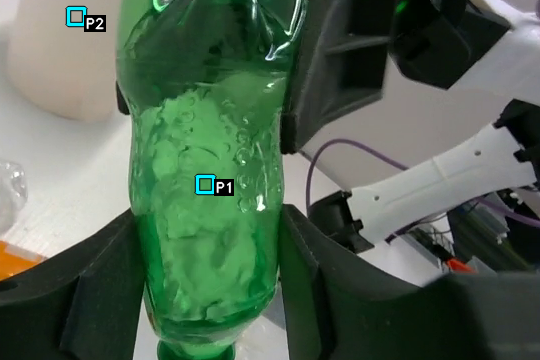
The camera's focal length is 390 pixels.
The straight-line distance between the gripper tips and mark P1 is 3.7 cm.
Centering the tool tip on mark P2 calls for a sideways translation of 15.3 cm to the left.
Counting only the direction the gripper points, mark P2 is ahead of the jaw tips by 30.2 cm.
